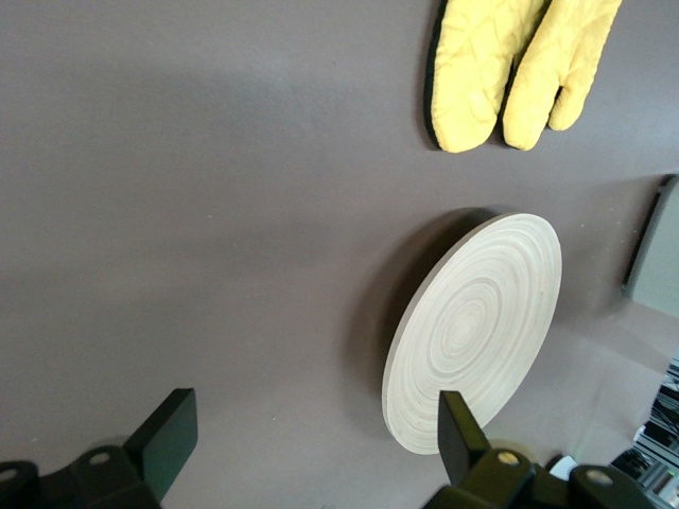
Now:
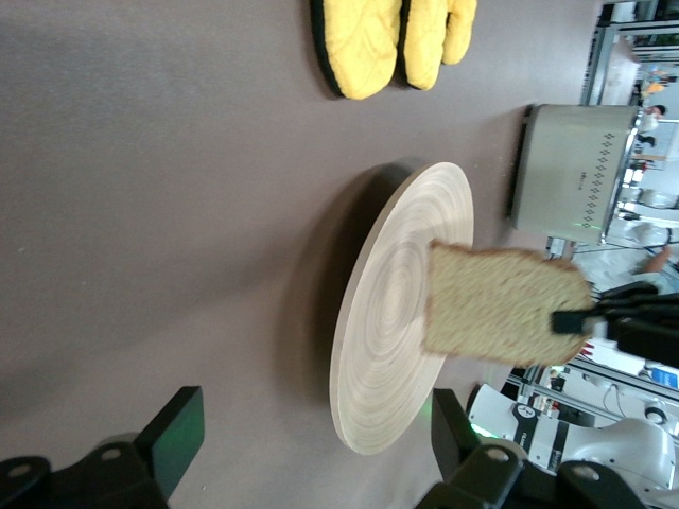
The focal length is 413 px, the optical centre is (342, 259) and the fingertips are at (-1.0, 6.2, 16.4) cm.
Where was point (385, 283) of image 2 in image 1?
[457, 308]
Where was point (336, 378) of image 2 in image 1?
[389, 369]
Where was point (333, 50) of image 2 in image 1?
[436, 115]
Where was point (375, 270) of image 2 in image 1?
[447, 293]
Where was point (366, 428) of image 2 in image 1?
[415, 429]
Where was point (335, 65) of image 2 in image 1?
[436, 125]
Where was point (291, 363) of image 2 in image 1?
[359, 348]
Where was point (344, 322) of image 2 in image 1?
[405, 323]
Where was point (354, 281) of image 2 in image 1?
[421, 291]
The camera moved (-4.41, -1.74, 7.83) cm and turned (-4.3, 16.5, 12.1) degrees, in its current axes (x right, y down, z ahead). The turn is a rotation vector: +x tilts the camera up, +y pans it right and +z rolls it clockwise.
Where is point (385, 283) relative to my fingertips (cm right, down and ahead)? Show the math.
Same point in image 1: (457, 308)
Lens distortion: small
Corrected for the turn = (457, 308) rotated by (4.3, -16.5, -12.1) degrees = (340, 264)
Disparity in x = 340 − 385 = -45 px
Pixels from centre = 340 − 342 = -2 px
Depth = (focal length × move right − pixels from centre × move ahead) / disparity = (413 × (-4.41) − (-2) × 7.83) / (-45) = (-1821.33 − (-15.66)) / (-45) = -1805.67 / (-45) = 40.1 cm
Right of the camera = (x − centre x) × depth / focal length = (385 − 342) × 40.1 / 413 = 4.2 cm
Down from the camera = (y − centre y) × depth / focal length = (283 − 259) × 40.1 / 413 = 2.3 cm
Offset = (right, down, depth) − fingertips = (4.2, 2.3, 40.1) − (-1.0, 6.2, 16.4) = (5.2, -3.9, 23.7) cm
Would closing now pinch that exact spot? no
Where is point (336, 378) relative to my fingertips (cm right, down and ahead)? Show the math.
Same point in image 1: (389, 369)
Lens distortion: small
Corrected for the turn = (389, 369) rotated by (4.3, -16.5, -12.1) degrees = (289, 337)
Disparity in x = 289 − 336 = -47 px
Pixels from centre = 289 − 342 = -53 px
Depth = (focal length × move right − pixels from centre × move ahead) / disparity = (413 × (-4.41) − (-53) × 7.83) / (-47) = (-1821.33 − (-414.99)) / (-47) = -1406.34 / (-47) = 29.9 cm
Right of the camera = (x − centre x) × depth / focal length = (336 − 342) × 29.9 / 413 = -0.4 cm
Down from the camera = (y − centre y) × depth / focal length = (378 − 259) × 29.9 / 413 = 8.6 cm
Offset = (right, down, depth) − fingertips = (-0.4, 8.6, 29.9) − (-1.0, 6.2, 16.4) = (0.6, 2.4, 13.5) cm
Would closing now pinch that exact spot? no
